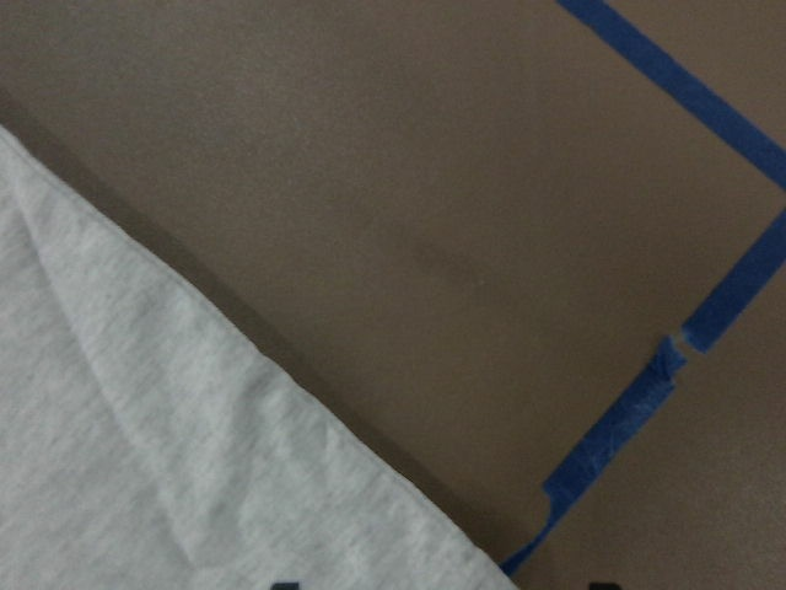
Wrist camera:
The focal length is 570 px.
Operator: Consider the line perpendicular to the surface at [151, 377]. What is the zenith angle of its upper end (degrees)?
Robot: 0
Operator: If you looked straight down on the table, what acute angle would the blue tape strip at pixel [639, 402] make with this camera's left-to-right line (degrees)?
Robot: 48
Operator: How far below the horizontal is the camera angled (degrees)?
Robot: 82
